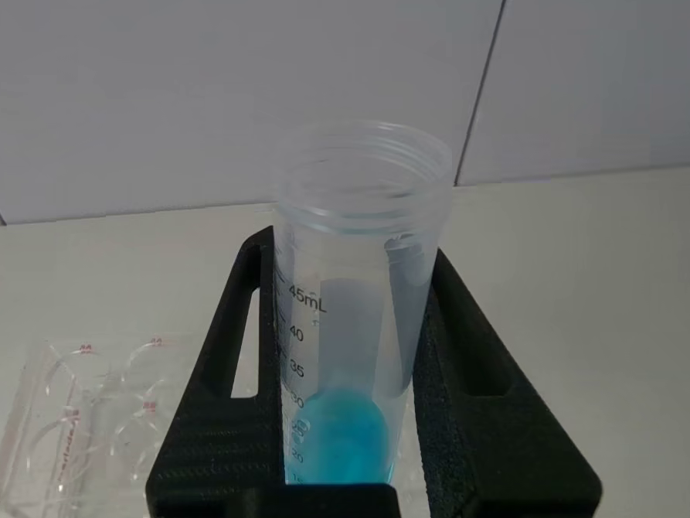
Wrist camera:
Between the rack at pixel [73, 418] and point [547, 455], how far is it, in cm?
Roughly 31 centimeters in a straight line.
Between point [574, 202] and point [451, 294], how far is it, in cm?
Roughly 41 centimeters in a straight line.
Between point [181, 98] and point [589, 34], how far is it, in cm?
Roughly 30 centimeters in a straight line.
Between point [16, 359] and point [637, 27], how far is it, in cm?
Roughly 51 centimeters in a straight line.
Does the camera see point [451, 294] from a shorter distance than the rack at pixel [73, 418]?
yes
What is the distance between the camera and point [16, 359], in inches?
Roughly 13 inches from the viewpoint.
